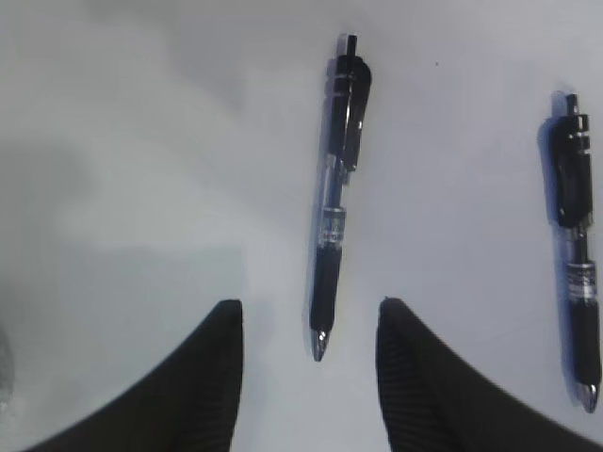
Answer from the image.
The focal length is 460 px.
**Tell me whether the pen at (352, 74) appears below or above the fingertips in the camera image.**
In the camera image, the pen at (352, 74) is above the fingertips.

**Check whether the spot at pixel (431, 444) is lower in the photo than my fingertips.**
Yes.

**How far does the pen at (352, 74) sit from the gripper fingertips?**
I estimate 120 mm.

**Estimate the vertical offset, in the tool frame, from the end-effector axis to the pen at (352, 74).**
Go 56 mm up.

